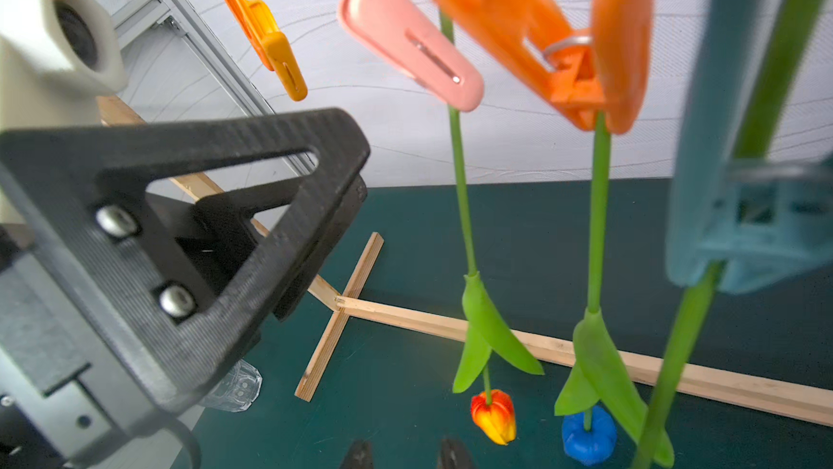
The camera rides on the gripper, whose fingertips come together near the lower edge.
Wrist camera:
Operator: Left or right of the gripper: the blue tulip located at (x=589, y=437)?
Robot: right
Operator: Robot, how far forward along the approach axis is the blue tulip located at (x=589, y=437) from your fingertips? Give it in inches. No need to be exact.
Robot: 5
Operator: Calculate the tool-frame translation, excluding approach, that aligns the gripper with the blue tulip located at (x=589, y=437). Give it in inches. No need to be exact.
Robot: right: 7 / down: 6
